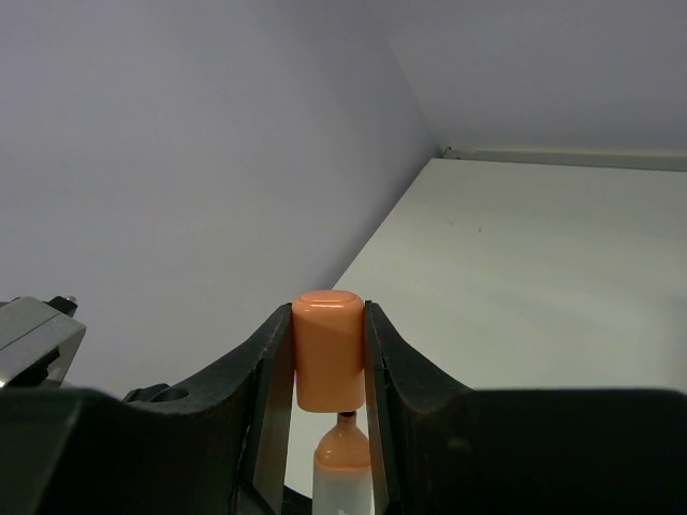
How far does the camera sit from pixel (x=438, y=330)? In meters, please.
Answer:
0.530 meters
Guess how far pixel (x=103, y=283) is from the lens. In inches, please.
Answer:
19.8 inches
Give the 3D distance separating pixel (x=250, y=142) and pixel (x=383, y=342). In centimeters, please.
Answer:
52.0 centimeters
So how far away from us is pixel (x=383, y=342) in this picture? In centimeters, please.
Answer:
10.7 centimeters
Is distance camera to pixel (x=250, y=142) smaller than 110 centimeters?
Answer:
yep
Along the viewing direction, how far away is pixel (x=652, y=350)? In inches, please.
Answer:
15.2 inches
